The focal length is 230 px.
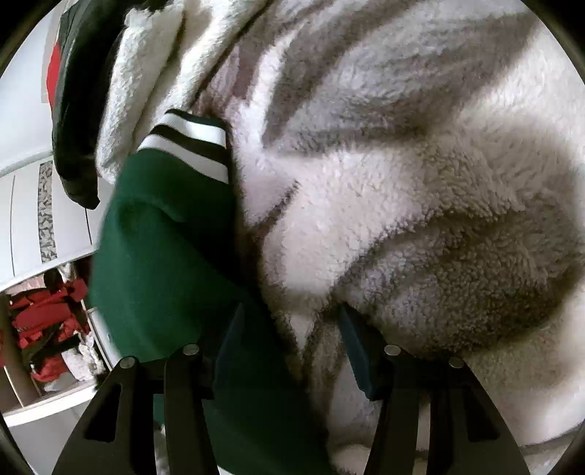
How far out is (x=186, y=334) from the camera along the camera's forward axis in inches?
3.98

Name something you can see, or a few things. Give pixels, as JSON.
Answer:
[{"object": "black-and-white striped cuff", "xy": [193, 146]}, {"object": "green sleeve", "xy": [161, 248]}]

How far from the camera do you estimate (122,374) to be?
0.187 ft

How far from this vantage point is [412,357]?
69 millimetres

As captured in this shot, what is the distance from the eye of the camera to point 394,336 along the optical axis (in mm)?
86

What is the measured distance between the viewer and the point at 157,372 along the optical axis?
0.067 metres

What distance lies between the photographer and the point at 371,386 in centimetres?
6.4

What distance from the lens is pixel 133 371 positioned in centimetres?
6.0

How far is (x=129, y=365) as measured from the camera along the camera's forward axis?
2.48 inches
